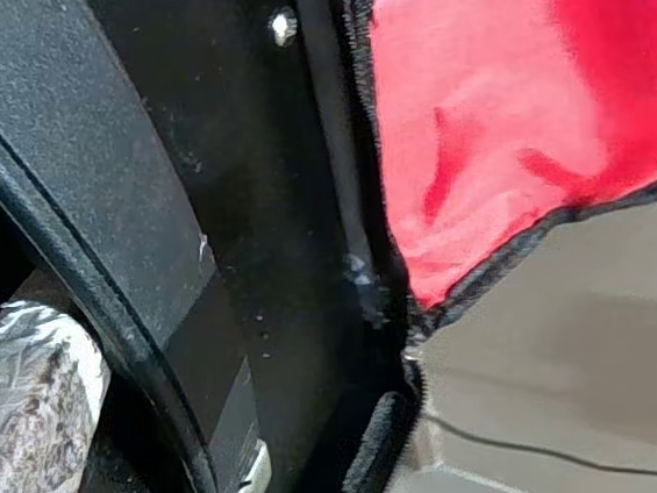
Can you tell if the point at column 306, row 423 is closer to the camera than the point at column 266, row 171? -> No.
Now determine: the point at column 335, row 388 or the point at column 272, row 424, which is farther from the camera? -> The point at column 335, row 388, it's more distant.
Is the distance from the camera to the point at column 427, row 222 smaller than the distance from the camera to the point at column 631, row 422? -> Yes.
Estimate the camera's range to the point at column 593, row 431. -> Depth: 59.6 centimetres.
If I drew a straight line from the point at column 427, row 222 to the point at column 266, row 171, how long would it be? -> It's about 9.8 centimetres.
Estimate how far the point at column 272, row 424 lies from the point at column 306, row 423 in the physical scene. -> I get 2.2 centimetres.
